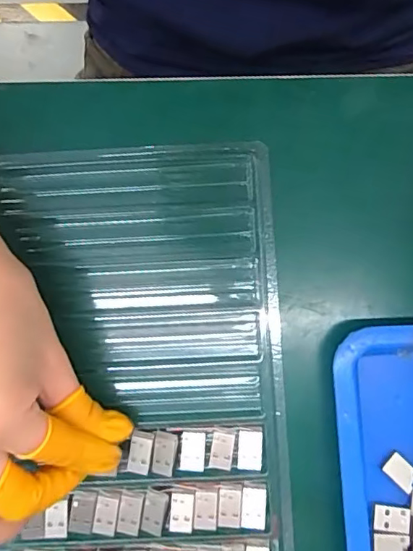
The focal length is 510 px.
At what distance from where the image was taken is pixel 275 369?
0.281m

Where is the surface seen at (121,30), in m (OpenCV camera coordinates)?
(-0.072, -0.212, 0.412)

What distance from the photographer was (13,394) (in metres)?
0.209

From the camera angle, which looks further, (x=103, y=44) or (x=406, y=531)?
(x=103, y=44)

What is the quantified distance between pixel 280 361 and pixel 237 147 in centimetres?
12.1

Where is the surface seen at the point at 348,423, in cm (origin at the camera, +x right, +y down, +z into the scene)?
(6.9, 6.9, 25.3)

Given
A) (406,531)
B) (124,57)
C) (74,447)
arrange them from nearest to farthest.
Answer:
1. (74,447)
2. (406,531)
3. (124,57)

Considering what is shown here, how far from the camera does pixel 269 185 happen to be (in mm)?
280

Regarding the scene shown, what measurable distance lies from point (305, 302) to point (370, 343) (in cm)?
4.2

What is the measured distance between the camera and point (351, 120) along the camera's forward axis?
280 millimetres

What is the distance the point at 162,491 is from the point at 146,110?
206 millimetres

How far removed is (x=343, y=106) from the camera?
0.280 meters

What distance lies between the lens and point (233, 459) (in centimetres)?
27.4

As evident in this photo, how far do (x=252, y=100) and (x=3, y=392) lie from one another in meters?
0.193

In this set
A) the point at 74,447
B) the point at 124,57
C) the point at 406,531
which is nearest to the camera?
the point at 74,447

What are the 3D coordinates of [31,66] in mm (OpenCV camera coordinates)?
(-372, -450, 1040)

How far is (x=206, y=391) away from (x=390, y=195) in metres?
0.151

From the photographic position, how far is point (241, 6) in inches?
13.31

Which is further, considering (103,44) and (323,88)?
(103,44)

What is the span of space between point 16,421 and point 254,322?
0.127 m

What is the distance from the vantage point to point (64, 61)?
3.400 feet

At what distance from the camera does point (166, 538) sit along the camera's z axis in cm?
27.4

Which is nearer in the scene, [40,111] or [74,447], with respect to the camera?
[74,447]
